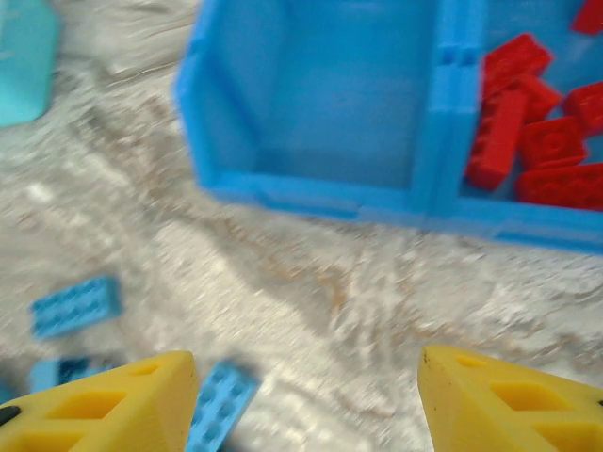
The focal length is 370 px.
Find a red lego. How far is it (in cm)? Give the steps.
Position in the image: (549, 143)
Endpoints: (547, 120), (556, 167)
Apparent size = sqrt((556 - 547)**2 + (167 - 120)**2) = 48 px
True size ~ 3.4 cm
Distance from the camera = focal length * true size / apparent size = 370 * 3.4 / 48 = 26.2 cm
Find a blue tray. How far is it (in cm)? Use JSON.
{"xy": [318, 105], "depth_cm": 31.4}
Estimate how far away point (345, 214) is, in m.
0.250
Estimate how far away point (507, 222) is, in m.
0.212
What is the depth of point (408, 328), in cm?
25.4
